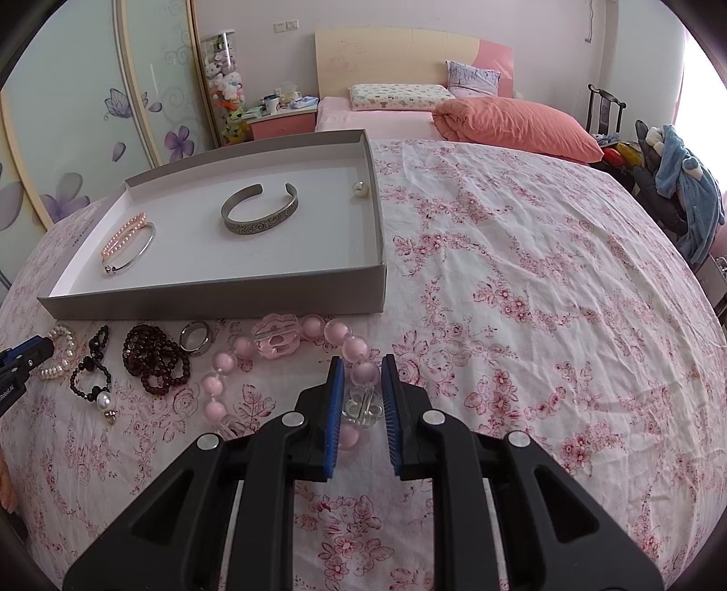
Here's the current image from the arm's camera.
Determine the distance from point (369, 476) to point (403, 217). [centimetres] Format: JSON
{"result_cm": 17.4}
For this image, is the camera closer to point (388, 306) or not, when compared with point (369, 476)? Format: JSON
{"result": false}
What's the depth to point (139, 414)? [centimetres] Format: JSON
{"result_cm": 11.0}
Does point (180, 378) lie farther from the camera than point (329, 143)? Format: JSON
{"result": false}
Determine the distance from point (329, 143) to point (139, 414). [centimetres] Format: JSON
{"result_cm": 28.8}
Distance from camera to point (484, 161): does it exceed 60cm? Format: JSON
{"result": false}
